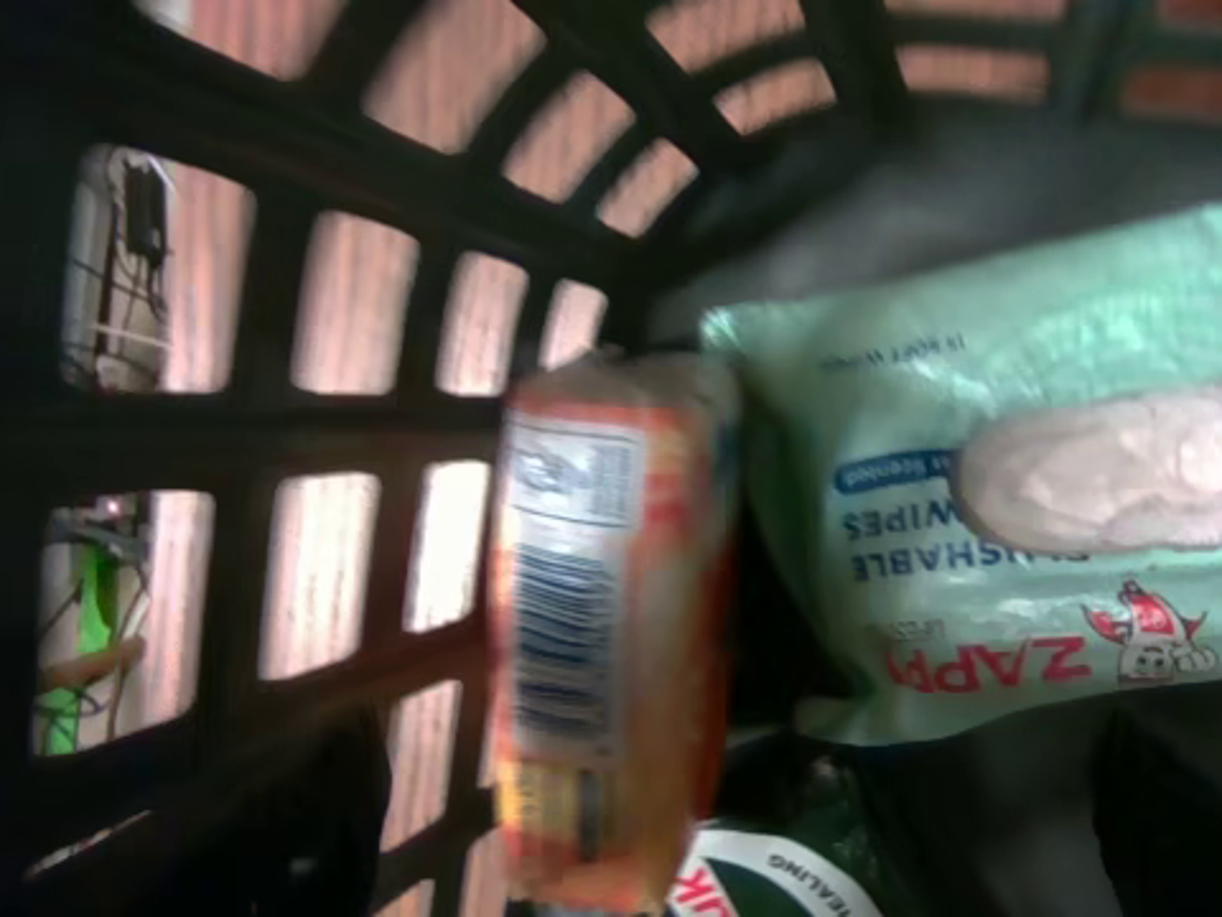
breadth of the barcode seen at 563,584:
0.012 metres.
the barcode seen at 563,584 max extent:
0.024 metres.
